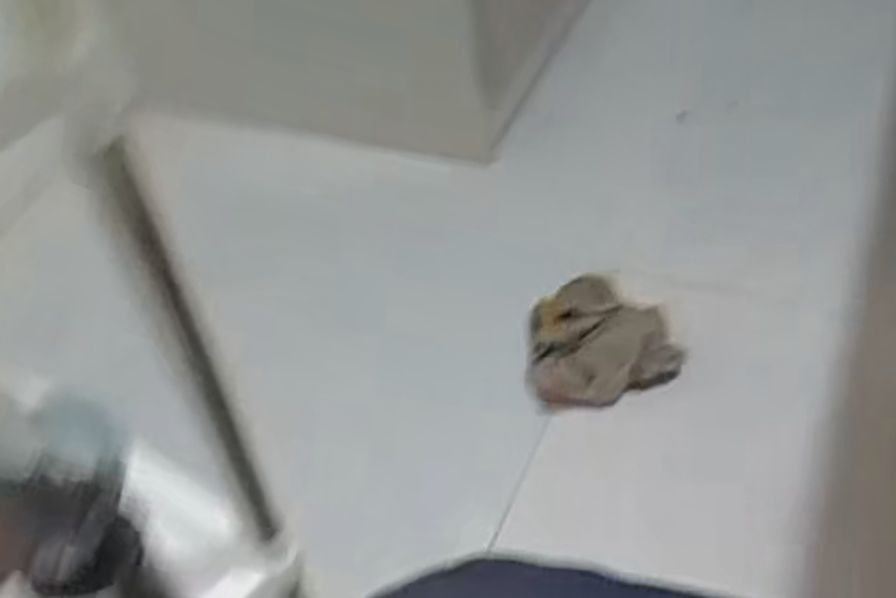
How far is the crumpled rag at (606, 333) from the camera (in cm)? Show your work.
Opposite edges: (528, 351), (686, 352)
Physical span ≈ 16.9 cm
Apparent span = sqrt((686 - 528)^2 + (352 - 351)^2) = 158 px
Focal length ≈ 1080 px
Distance = focal length * physical span / apparent span = 1080 * 16.9 / 158 = 115.5 cm
